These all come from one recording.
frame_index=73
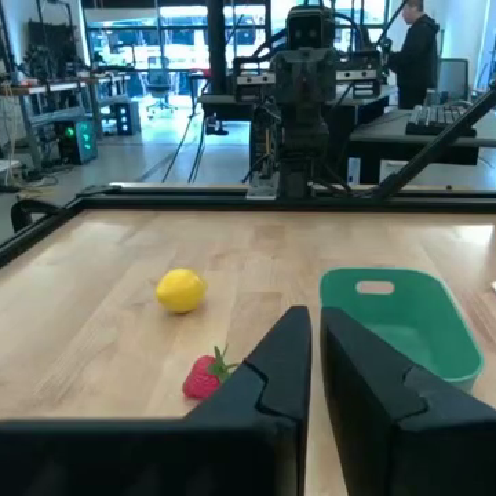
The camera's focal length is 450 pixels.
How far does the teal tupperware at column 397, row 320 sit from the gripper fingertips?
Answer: about 30.3cm
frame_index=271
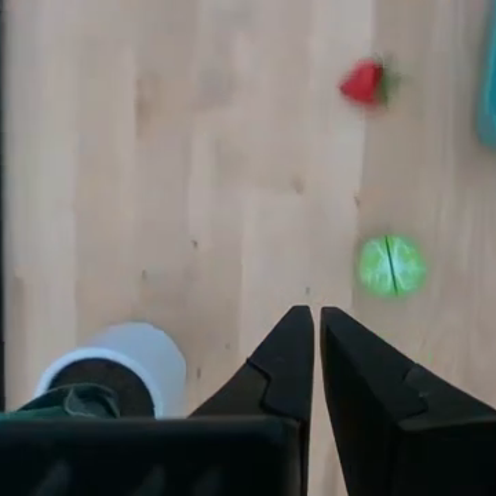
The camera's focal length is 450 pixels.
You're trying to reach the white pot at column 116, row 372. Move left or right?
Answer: left
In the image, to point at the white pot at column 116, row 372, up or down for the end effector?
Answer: down
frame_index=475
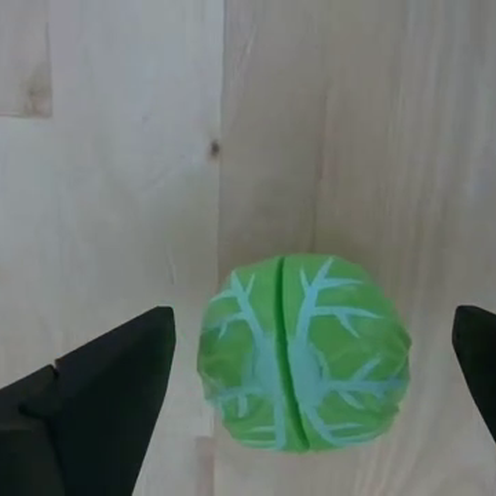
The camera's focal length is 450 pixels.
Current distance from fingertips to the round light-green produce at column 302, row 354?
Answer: about 1.6cm
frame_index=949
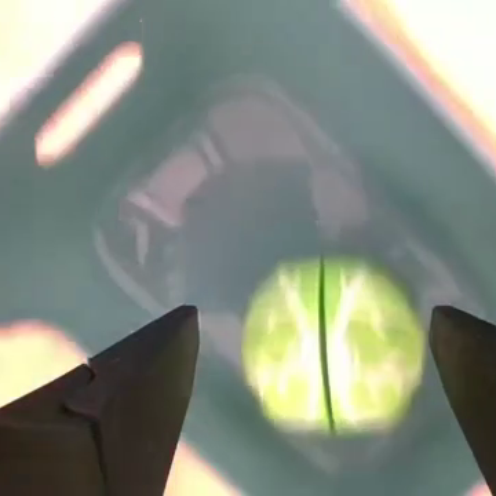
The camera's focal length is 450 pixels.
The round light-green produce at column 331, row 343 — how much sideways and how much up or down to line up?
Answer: 0.3cm to the right and 0.5cm down
